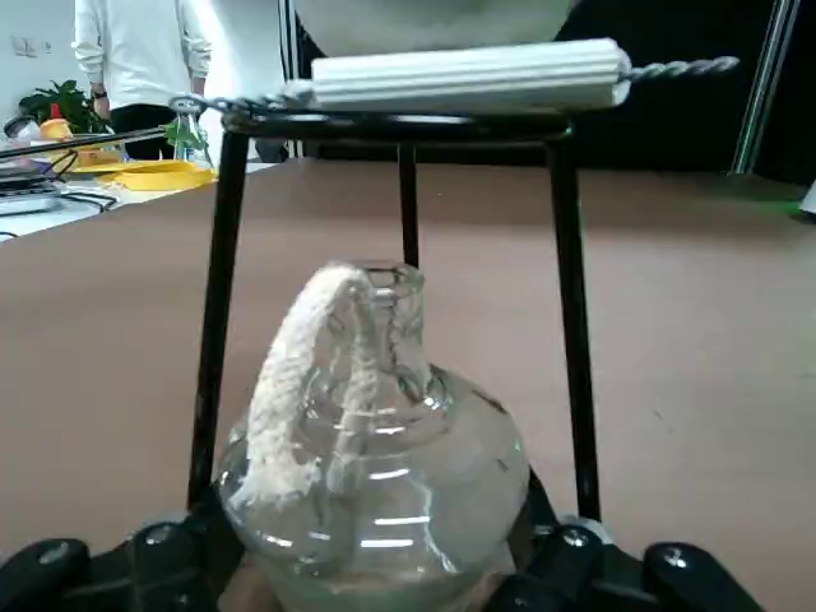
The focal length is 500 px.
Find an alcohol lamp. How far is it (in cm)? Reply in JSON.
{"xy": [384, 499], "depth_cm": 10.4}
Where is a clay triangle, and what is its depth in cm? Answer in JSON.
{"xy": [472, 77], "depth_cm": 9.0}
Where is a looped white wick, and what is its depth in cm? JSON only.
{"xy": [287, 397], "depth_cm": 10.5}
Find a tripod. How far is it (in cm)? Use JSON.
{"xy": [574, 332], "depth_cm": 10.8}
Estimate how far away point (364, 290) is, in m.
0.112
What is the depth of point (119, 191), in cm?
79.7
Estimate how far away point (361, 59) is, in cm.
9.3
